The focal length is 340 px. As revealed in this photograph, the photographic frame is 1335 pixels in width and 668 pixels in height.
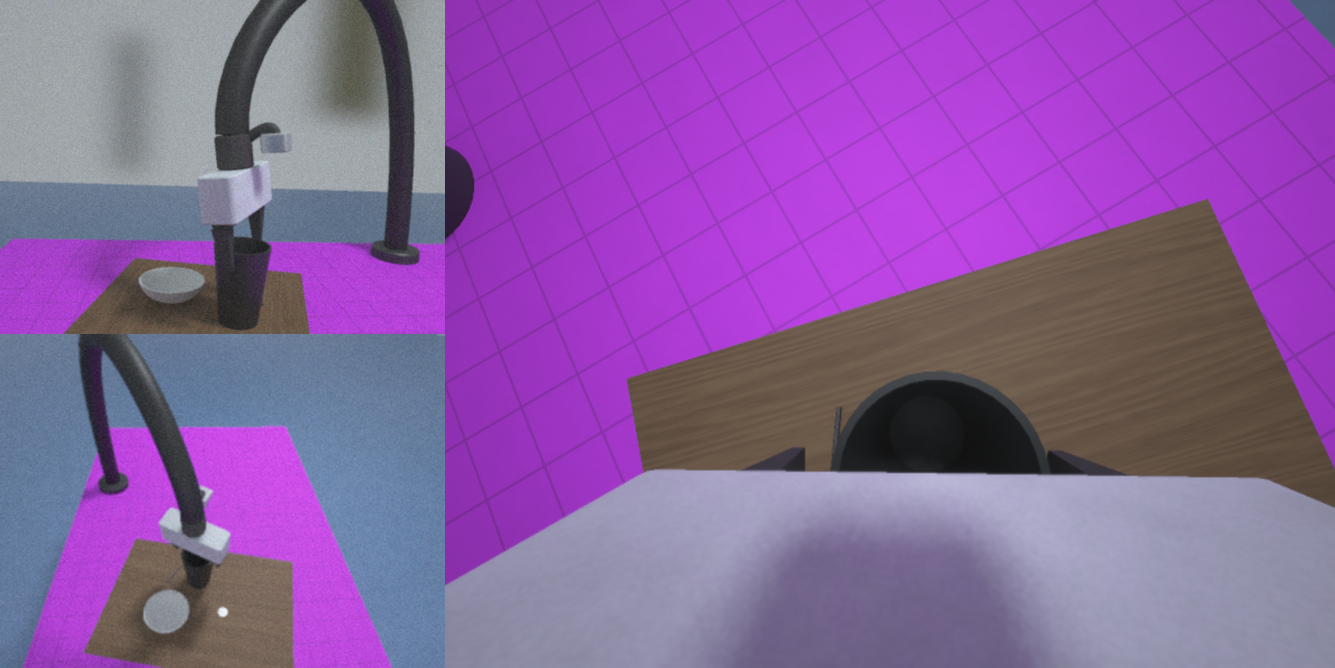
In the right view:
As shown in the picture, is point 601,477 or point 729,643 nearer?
point 729,643

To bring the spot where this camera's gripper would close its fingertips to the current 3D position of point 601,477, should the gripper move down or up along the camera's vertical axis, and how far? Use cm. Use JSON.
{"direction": "down", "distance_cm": 4.7}

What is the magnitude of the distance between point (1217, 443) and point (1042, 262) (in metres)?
0.15

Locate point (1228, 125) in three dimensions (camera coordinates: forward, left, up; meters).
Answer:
(0.228, -0.230, 0.141)

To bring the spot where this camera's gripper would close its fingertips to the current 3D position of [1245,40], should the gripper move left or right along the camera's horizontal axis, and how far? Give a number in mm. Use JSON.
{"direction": "right", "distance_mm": 235}

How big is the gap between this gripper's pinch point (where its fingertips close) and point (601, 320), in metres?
0.25

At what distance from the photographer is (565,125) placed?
26.5cm

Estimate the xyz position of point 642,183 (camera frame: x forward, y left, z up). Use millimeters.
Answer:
(254, 186, 114)

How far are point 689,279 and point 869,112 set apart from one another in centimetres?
17.9

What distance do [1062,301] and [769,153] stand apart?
23.4 cm

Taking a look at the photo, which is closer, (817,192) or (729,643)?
(729,643)

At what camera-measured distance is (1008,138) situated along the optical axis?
0.781ft

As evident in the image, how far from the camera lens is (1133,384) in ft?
0.69

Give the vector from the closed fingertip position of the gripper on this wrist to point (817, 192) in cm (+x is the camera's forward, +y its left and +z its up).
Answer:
(11.1, 6.7, 15.2)

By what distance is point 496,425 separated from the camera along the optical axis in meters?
0.24

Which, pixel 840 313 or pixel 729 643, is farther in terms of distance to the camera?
pixel 840 313

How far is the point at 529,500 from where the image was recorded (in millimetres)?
229

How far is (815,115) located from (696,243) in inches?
5.14

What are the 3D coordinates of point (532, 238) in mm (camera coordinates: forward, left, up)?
(254, 271, 72)

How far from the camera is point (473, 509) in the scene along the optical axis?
0.23m

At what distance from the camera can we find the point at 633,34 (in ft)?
0.89

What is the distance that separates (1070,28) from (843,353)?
11.31 inches

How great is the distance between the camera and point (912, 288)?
0.23m

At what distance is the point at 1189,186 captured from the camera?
225 mm

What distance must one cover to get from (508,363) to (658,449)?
133mm
